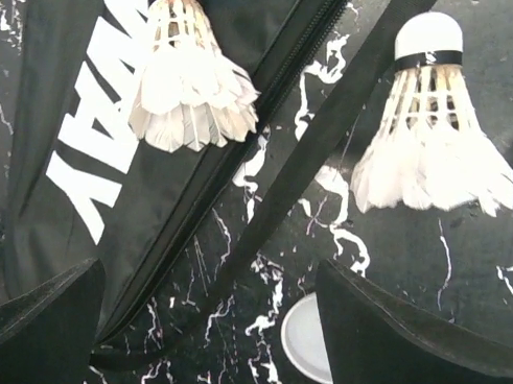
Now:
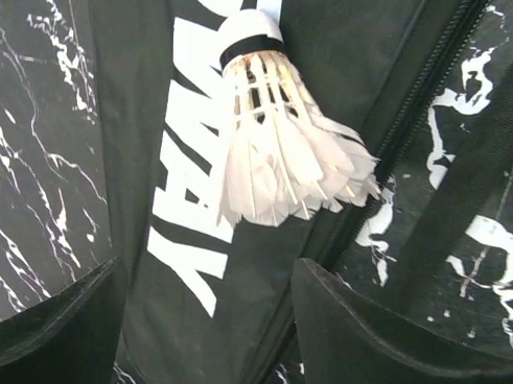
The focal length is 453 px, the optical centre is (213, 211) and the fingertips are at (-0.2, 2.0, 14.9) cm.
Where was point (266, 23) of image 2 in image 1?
out of view
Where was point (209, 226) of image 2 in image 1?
[109, 157]
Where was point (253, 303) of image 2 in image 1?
[138, 231]
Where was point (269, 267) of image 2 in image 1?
[158, 196]
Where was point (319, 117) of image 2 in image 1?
[221, 56]
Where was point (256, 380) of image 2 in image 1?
[127, 311]
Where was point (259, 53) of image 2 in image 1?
out of view
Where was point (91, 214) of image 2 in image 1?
out of view
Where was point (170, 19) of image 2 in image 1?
out of view
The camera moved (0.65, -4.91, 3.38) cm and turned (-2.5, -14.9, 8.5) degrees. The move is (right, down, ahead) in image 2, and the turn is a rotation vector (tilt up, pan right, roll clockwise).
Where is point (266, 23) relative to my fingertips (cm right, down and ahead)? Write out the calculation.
In image 1: out of view, so can't triangulate
Estimated depth ~ 17.1 cm
Right of the camera = (x - centre x) * depth / focal length = (266 - 213) * 17.1 / 453 = 2.0 cm
Down from the camera = (y - centre y) * depth / focal length = (23 - 211) * 17.1 / 453 = -7.1 cm
From the fingertips = (right, down, depth) - fingertips = (2.0, -7.1, 17.1) - (-0.2, 2.0, 14.9) = (2.2, -9.1, 2.2) cm
Would closing now pinch that exact spot? no
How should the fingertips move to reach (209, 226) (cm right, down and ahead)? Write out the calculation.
In image 1: (109, 157)
Lens distortion: small
Without the rotation = (109, 157) rotated by (2.5, 14.9, -8.5) degrees = (220, 146)
Disparity in y = 146 - 226 = -80 px
Pixels from centre = 146 - 211 = -65 px
Depth = (focal length * move down - pixels from centre * move ahead) / disparity = (453 * (-4.91) - (-65) * 3.38) / (-80) = (-2224.23 - (-219.7)) / (-80) = -2004.53 / (-80) = 25.1 cm
Right of the camera = (x - centre x) * depth / focal length = (209 - 213) * 25.1 / 453 = -0.2 cm
Down from the camera = (y - centre y) * depth / focal length = (226 - 211) * 25.1 / 453 = 0.8 cm
From the fingertips = (right, down, depth) - fingertips = (-0.2, 0.8, 25.1) - (-0.2, 2.0, 14.9) = (0.0, -1.2, 10.2) cm
Would closing now pinch that exact spot? no
